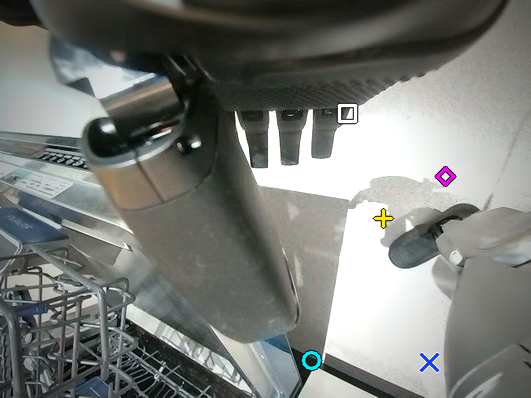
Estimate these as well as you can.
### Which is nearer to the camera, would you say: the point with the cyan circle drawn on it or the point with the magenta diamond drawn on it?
the point with the magenta diamond drawn on it

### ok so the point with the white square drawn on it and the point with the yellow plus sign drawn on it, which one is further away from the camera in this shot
the point with the yellow plus sign drawn on it

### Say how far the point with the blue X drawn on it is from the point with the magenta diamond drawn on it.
~433 millimetres

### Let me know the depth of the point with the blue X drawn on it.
~589 millimetres

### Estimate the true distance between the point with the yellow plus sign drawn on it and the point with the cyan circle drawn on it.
~466 millimetres

